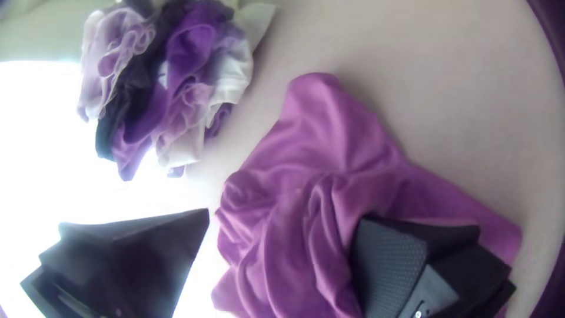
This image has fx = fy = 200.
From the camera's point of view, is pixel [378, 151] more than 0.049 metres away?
yes
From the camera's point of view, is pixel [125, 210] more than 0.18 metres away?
yes
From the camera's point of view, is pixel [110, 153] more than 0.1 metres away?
yes
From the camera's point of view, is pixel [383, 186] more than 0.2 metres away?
no
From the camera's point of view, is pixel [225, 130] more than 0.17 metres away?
yes
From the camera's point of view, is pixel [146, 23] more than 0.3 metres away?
no
